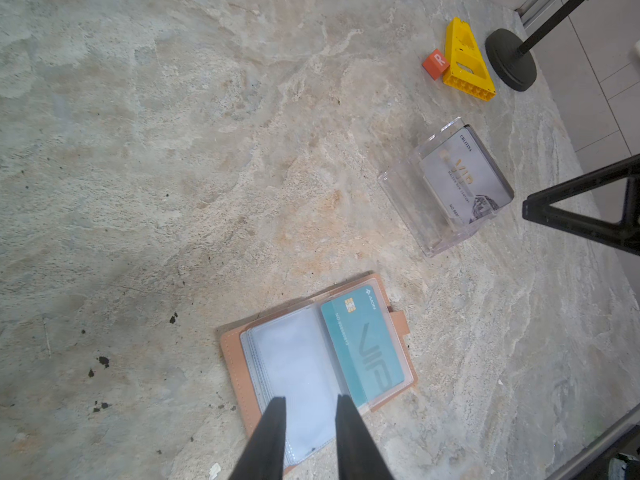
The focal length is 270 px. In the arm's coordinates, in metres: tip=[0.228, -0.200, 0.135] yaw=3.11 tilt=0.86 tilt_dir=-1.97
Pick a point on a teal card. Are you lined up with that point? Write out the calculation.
Teal card: at (364, 344)
Where the gripper would land if lowered straight down: (255, 376)
Gap right in the image ≈ 0.092 m
Gap up in the image ≈ 0.019 m
Image right, in the arm's axes = (cos(yaw), sin(yaw)) = (cos(3.11), sin(3.11)) = (-1.000, 0.032)
Image up, in the arm's axes = (-sin(yaw), cos(yaw)) = (-0.032, -1.000)
Move = gap right * image right + gap up * image up = 0.092 * (-1.000, 0.032) + 0.019 * (-0.032, -1.000) = (-0.093, -0.016) m
Target = tip + move = (0.228, -0.200) + (-0.093, -0.016) = (0.135, -0.216) m
Length of the move = sqrt((-0.093)^2 + (-0.016)^2) = 0.094 m
Lined up (within 0.02 m)? 0.094 >= 0.02, so no
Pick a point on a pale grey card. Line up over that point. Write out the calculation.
Pale grey card: at (463, 179)
Where the gripper would land if lowered straight down: (255, 376)
Gap right in the image ≈ 0.203 m
Gap up in the image ≈ 0.174 m
Image right, in the arm's axes = (cos(yaw), sin(yaw)) = (cos(3.11), sin(3.11)) = (-1.000, 0.032)
Image up, in the arm's axes = (-sin(yaw), cos(yaw)) = (-0.032, -1.000)
Move = gap right * image right + gap up * image up = 0.203 * (-1.000, 0.032) + 0.174 * (-0.032, -1.000) = (-0.209, -0.168) m
Target = tip + move = (0.228, -0.200) + (-0.209, -0.168) = (0.019, -0.368) m
Length of the move = sqrt((-0.209)^2 + (-0.168)^2) = 0.268 m
Lined up to begin with (within 0.02 m)? 0.268 >= 0.02, so no
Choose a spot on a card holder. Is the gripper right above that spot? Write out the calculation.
Card holder: at (293, 374)
Where the gripper would land if lowered straight down: (255, 376)
Gap right in the image ≈ 0.028 m
Gap up in the image ≈ 0.000 m
Image right, in the arm's axes = (cos(yaw), sin(yaw)) = (cos(3.11), sin(3.11)) = (-1.000, 0.032)
Image up, in the arm's axes = (-sin(yaw), cos(yaw)) = (-0.032, -1.000)
Move = gap right * image right + gap up * image up = 0.028 * (-1.000, 0.032) + 0.000 * (-0.032, -1.000) = (-0.028, 0.001) m
Target = tip + move = (0.228, -0.200) + (-0.028, 0.001) = (0.200, -0.199) m
Length of the move = sqrt((-0.028)^2 + 0.001^2) = 0.028 m
Lined up (within 0.02 m)? 0.028 >= 0.02, so no
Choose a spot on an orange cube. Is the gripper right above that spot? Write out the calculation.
Orange cube: at (436, 63)
Where the gripper would land if lowered straight down: (255, 376)
Gap right in the image ≈ 0.229 m
Gap up in the image ≈ 0.372 m
Image right, in the arm's axes = (cos(yaw), sin(yaw)) = (cos(3.11), sin(3.11)) = (-1.000, 0.032)
Image up, in the arm's axes = (-sin(yaw), cos(yaw)) = (-0.032, -1.000)
Move = gap right * image right + gap up * image up = 0.229 * (-1.000, 0.032) + 0.372 * (-0.032, -1.000) = (-0.241, -0.365) m
Target = tip + move = (0.228, -0.200) + (-0.241, -0.365) = (-0.013, -0.565) m
Length of the move = sqrt((-0.241)^2 + (-0.365)^2) = 0.437 m
Lined up (within 0.02 m)? 0.437 >= 0.02, so no
